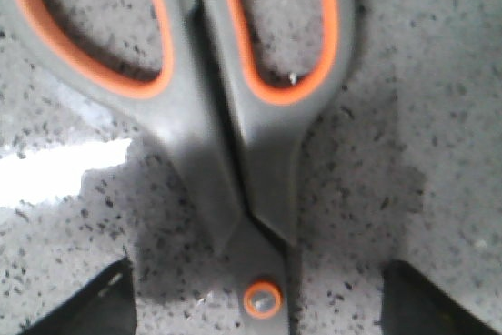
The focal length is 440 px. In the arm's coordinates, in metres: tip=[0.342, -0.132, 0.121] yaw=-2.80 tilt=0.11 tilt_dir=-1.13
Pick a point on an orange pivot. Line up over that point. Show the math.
Orange pivot: at (263, 299)
Where the gripper would land: (266, 283)
Offset right in the image ≈ -0.001 m
Offset up in the image ≈ -0.004 m
Image right, in the arm's axes = (cos(yaw), sin(yaw)) = (cos(-2.80), sin(-2.80)) = (-0.942, -0.335)
Image up, in the arm's axes = (-sin(yaw), cos(yaw)) = (0.335, -0.942)
Move = offset right * image right + offset up * image up = -0.001 * (-0.942, -0.335) + (-0.004) * (0.335, -0.942) = (0.000, 0.004) m
New position = tip + move = (0.342, -0.132) + (0.000, 0.004) = (0.342, -0.128) m
Distance to move = sqrt(0.000^2 + 0.004^2) = 0.004 m
Already lined up (within 0.02 m)? 0.004 < 0.02, so yes
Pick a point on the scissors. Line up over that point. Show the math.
Scissors: at (235, 145)
Where the gripper would land: (266, 283)
Offset right in the image ≈ -0.007 m
Offset up in the image ≈ 0.039 m
Image right, in the arm's axes = (cos(yaw), sin(yaw)) = (cos(-2.80), sin(-2.80)) = (-0.942, -0.335)
Image up, in the arm's axes = (-sin(yaw), cos(yaw)) = (0.335, -0.942)
Move = offset right * image right + offset up * image up = -0.007 * (-0.942, -0.335) + 0.039 * (0.335, -0.942) = (0.020, -0.034) m
New position = tip + move = (0.342, -0.132) + (0.020, -0.034) = (0.362, -0.166) m
Distance to move = sqrt(0.020^2 + (-0.034)^2) = 0.039 m
Already lined up (within 0.02 m)? 0.039 >= 0.02, so no
